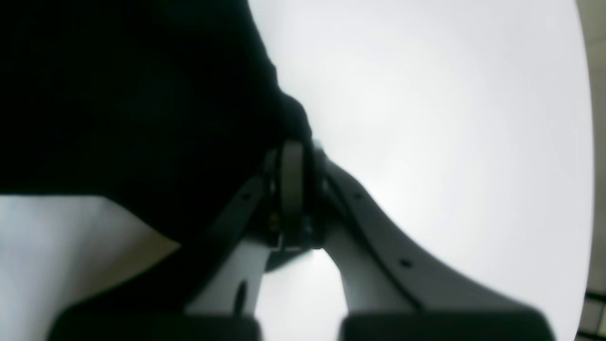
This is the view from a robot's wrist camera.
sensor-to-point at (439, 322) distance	3.8 cm
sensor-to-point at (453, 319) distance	3.8 cm
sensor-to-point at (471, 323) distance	3.8 cm
